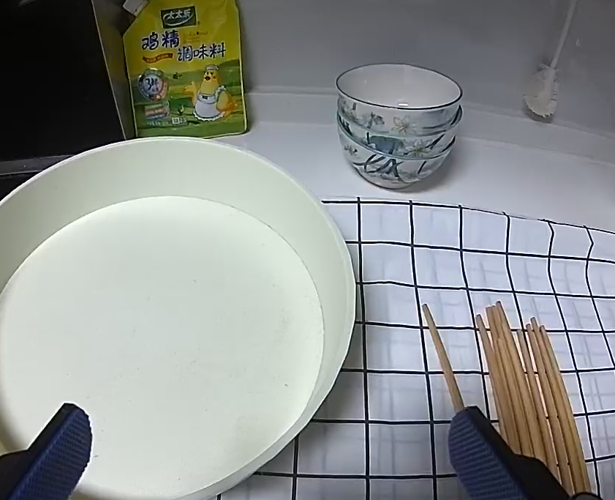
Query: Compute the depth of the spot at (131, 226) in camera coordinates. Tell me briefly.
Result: In this image, the depth of the spot at (131, 226) is roughly 0.355 m.
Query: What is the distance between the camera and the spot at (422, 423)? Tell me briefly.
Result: The camera sees the spot at (422, 423) at a depth of 0.286 m.
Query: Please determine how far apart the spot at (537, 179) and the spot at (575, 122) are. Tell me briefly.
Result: Going straight from the spot at (537, 179) to the spot at (575, 122) covers 0.117 m.
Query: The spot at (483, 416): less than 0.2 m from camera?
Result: Yep.
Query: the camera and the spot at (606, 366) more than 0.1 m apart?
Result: Yep.
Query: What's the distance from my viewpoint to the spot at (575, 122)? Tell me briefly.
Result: The spot at (575, 122) is at a depth of 0.499 m.
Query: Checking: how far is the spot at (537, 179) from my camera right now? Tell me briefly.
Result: The camera sees the spot at (537, 179) at a depth of 0.481 m.
